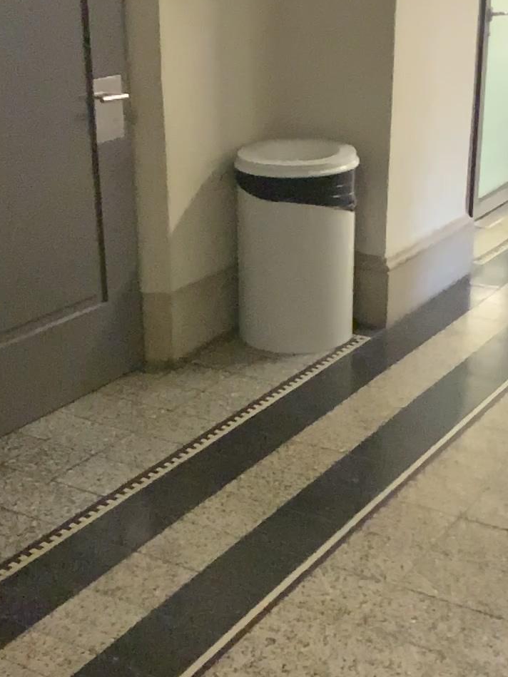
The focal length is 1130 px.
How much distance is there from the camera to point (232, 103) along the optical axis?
431cm

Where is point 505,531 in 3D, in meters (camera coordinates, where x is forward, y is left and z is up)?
(2.99, -0.66, -0.51)

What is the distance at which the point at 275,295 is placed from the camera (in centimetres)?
427

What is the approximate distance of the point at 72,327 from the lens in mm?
3824

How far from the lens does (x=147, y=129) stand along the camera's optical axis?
3.93 metres

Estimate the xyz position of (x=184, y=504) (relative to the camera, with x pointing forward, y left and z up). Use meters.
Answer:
(3.15, 0.19, -0.46)

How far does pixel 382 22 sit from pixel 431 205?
93 centimetres

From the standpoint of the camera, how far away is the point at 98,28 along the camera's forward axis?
369 centimetres

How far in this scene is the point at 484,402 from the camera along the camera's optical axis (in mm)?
3794

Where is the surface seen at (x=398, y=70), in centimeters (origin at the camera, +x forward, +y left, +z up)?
(430, -54, 100)

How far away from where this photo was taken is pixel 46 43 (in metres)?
3.48

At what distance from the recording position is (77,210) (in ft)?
12.3

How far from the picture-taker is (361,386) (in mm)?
3963
